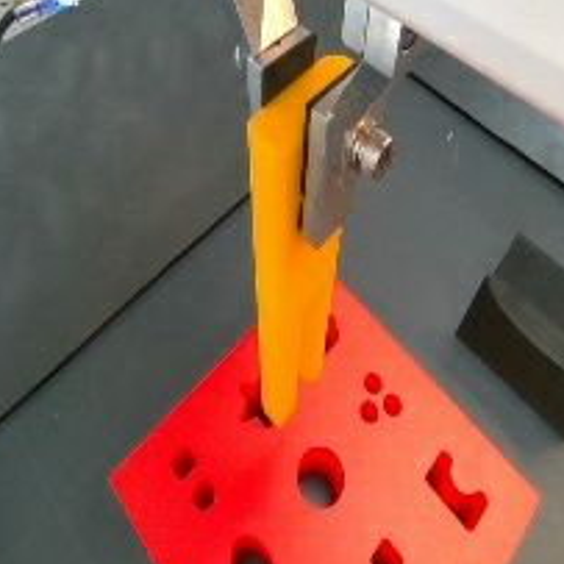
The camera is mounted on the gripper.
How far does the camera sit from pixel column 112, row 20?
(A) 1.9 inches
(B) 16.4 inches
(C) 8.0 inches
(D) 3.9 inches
(B) 16.4 inches
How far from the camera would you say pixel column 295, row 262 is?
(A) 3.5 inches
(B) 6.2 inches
(B) 6.2 inches
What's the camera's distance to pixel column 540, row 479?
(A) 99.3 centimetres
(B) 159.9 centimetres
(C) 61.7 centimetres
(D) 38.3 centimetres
(D) 38.3 centimetres
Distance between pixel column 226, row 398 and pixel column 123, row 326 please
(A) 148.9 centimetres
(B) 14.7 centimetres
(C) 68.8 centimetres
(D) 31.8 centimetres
(B) 14.7 centimetres
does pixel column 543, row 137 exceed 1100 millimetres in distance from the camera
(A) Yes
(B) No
(B) No
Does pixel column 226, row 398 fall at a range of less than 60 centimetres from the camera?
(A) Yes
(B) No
(A) Yes
